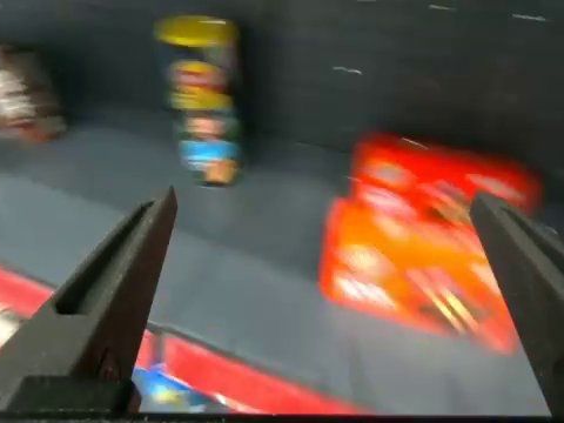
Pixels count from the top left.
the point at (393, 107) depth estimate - 45.2 centimetres
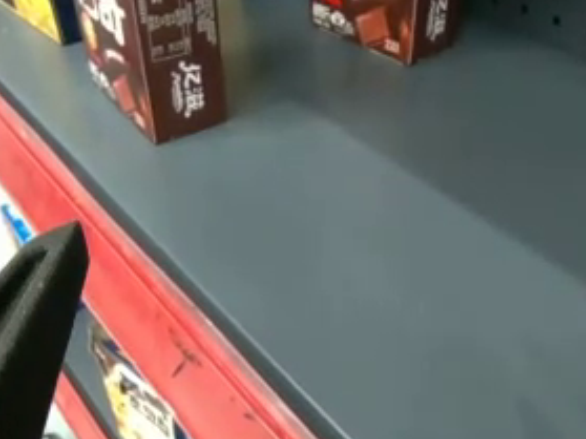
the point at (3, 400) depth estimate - 8.6 centimetres
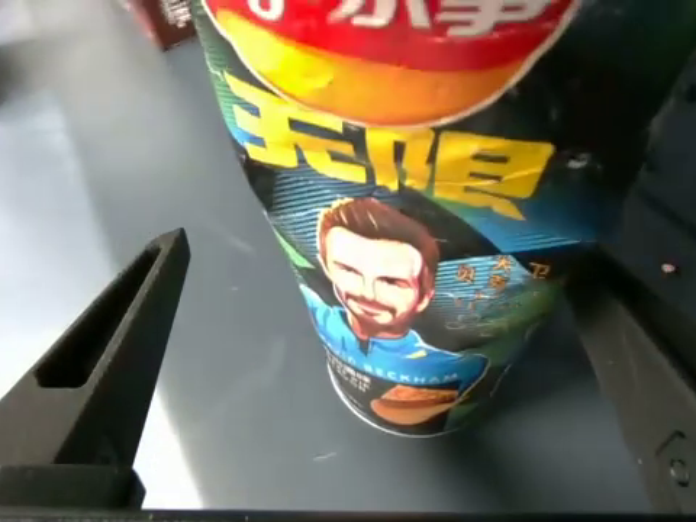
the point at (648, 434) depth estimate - 8.5 centimetres
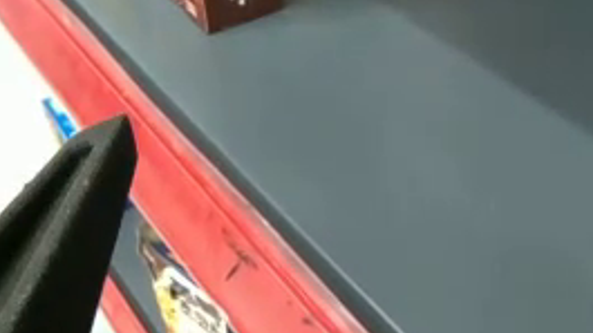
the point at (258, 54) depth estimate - 37.1 centimetres
